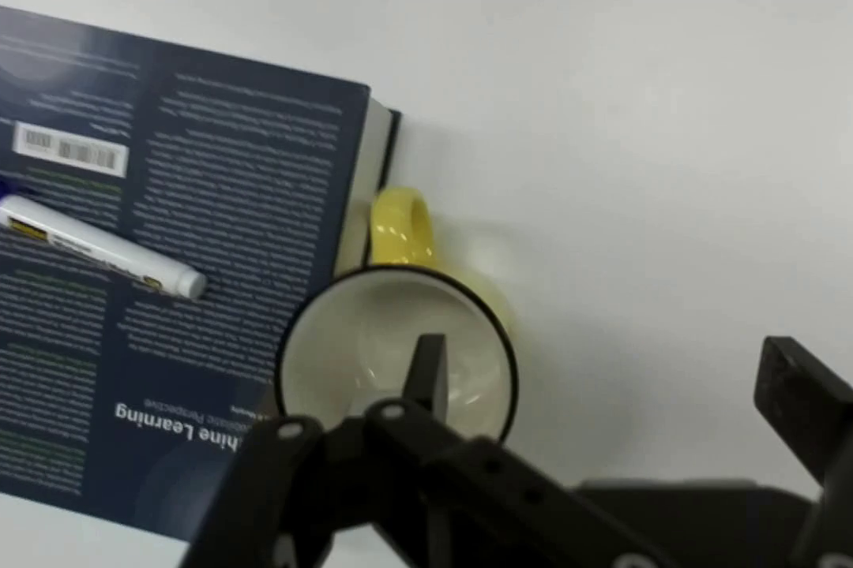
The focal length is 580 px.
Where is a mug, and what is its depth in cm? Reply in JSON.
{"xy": [411, 297], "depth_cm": 23.7}
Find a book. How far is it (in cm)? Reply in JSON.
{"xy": [211, 152], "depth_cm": 26.3}
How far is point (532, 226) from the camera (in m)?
0.298
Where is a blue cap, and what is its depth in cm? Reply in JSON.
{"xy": [0, 188], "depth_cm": 26.7}
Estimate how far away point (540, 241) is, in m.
0.298
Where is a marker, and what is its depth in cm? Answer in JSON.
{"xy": [17, 214], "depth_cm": 25.8}
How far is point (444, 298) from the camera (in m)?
0.238
